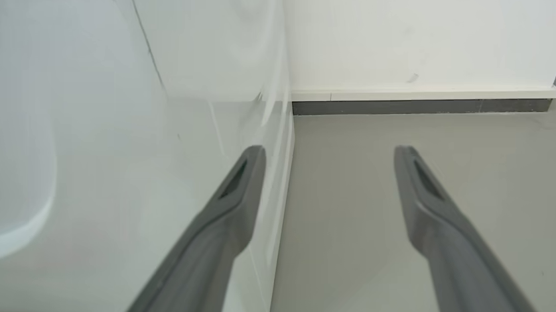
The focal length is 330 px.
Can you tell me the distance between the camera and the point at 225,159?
286 millimetres

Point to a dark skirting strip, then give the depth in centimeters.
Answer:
(426, 106), 80.5 centimeters

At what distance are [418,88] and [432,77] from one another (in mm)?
43

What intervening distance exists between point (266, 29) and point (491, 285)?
1.500 feet

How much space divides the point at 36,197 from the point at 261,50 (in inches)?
10.96

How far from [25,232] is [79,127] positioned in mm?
165

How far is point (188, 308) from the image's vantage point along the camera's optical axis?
67 mm

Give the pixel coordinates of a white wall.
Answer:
(419, 1)

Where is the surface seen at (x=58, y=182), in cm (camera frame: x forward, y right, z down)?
(24.3, -14.8, 1.7)

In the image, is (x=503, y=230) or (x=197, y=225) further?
(x=503, y=230)

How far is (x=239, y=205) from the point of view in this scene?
8.8 cm

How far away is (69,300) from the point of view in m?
0.372

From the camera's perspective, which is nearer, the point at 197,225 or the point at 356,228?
the point at 197,225

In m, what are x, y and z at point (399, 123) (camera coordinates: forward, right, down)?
(0.806, 0.309, -0.084)

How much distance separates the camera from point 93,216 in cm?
26.6

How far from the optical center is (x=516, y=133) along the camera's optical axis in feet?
2.353

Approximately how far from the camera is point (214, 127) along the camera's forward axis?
0.262 meters

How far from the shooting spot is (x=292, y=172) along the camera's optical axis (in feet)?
2.383

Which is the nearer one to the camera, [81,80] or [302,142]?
[81,80]
